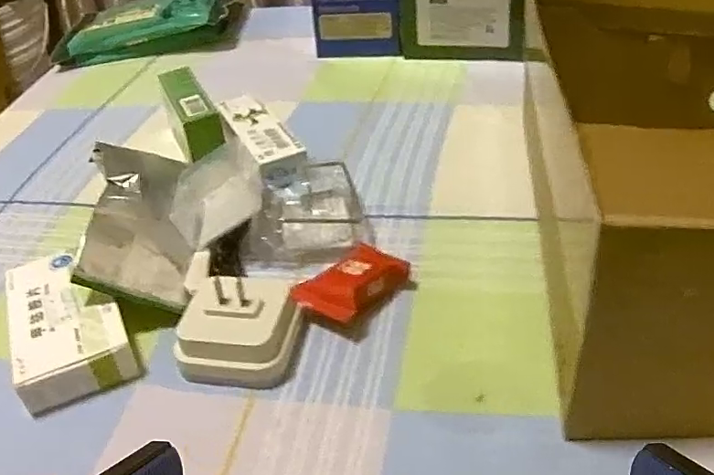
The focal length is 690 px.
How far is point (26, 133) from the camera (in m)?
0.622
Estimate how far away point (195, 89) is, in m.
0.533
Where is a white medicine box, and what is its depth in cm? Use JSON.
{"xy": [71, 334], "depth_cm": 36.3}
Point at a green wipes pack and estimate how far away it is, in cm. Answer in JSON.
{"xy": [154, 24], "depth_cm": 72.1}
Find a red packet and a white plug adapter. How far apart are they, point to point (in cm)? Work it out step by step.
Red packet: pixel (352, 284), depth ≈ 39.3 cm
White plug adapter: pixel (238, 334), depth ≈ 35.6 cm
Offset in the image plane ≈ 6.4 cm
Depth offset = 39.3 - 35.6 = 3.7 cm
Straight-line distance = √(offset in the image plane² + depth offset²) = √(6.4² + 3.7²) = 7.4 cm
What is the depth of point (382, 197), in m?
0.499
